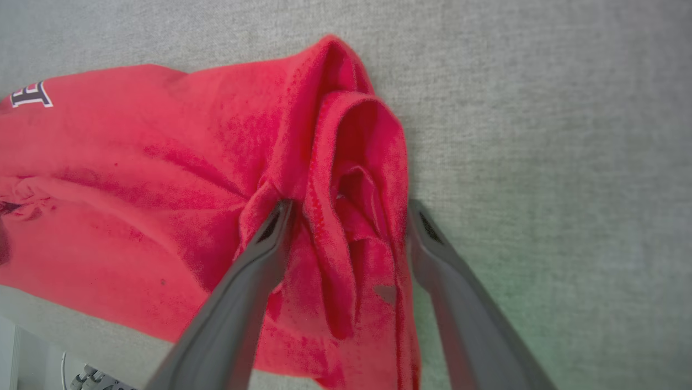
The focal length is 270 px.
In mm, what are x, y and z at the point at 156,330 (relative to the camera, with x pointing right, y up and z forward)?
(-98, -70, 137)

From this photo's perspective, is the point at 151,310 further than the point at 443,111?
Yes

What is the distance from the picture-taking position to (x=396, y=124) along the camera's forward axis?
0.09 m

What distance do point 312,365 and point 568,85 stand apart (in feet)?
0.45

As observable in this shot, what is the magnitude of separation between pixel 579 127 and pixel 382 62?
70 millimetres

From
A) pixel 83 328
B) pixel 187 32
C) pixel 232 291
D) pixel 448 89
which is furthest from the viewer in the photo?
pixel 83 328

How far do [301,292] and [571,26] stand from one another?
0.13 m

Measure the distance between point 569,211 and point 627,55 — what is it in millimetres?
53

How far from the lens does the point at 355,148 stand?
0.323 ft

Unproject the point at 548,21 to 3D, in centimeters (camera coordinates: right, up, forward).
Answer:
(6.8, 5.8, 8.7)

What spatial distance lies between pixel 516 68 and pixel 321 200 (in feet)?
0.26

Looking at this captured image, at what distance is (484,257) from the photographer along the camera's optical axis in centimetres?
9.2

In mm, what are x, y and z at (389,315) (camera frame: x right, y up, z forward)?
(16, -44, 98)

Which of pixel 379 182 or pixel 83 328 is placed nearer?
pixel 379 182

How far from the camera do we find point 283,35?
0.12 m

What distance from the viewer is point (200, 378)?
5.2 cm

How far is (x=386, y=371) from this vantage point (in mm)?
101

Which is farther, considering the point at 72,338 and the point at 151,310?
the point at 72,338

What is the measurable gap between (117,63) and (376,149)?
0.555 feet

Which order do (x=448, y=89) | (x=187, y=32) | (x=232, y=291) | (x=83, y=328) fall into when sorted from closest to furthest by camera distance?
(x=232, y=291) < (x=448, y=89) < (x=187, y=32) < (x=83, y=328)

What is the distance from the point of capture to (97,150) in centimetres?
14.5

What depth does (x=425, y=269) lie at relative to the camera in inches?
3.18

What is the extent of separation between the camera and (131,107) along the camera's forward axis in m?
0.13
